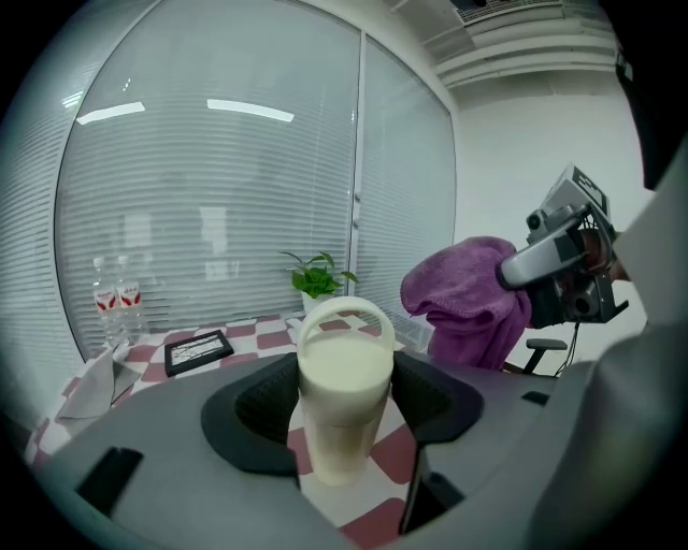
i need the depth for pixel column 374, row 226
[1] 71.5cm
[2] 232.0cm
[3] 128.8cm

1

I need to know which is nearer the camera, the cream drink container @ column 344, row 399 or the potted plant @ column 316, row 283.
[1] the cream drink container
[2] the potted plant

1

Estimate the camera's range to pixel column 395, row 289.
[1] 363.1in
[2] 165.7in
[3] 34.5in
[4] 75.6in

3

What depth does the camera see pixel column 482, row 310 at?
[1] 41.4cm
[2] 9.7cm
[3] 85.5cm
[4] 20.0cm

2

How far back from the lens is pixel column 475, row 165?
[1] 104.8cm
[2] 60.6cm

1

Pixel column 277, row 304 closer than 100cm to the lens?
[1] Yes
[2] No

1

